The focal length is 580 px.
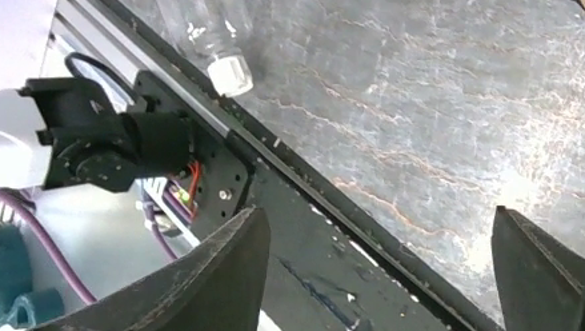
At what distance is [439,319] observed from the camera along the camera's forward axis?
0.400 meters

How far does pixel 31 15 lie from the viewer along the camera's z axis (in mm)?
765

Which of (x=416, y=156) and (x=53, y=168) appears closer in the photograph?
(x=416, y=156)

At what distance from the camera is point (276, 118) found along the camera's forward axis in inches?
20.03

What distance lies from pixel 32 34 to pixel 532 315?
796 mm

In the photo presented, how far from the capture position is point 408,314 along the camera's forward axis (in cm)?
41.8

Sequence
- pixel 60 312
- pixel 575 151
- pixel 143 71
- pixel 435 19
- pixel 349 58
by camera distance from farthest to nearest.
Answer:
pixel 60 312 > pixel 143 71 > pixel 349 58 > pixel 435 19 > pixel 575 151

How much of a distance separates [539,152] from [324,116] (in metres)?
0.183

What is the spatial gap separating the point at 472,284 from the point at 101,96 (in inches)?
13.39

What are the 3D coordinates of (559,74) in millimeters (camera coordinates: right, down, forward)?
(164, -56, 332)

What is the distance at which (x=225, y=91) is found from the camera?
498 mm

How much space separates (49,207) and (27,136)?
38.2 centimetres

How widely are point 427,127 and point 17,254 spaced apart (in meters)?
0.664

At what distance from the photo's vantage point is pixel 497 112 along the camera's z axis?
1.188 feet

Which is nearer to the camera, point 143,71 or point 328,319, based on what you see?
point 328,319

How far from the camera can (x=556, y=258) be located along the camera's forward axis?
0.323 feet

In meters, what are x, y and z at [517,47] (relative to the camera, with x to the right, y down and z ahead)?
(0.145, -0.076, 0.350)

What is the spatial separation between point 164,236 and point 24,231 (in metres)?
0.336

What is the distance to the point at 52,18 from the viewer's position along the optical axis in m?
0.783

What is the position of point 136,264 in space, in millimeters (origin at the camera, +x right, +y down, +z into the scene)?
(-167, 109, 670)

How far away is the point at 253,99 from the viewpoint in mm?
528

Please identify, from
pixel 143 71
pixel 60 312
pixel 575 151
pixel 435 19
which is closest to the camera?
pixel 575 151

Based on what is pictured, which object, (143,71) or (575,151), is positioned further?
(143,71)
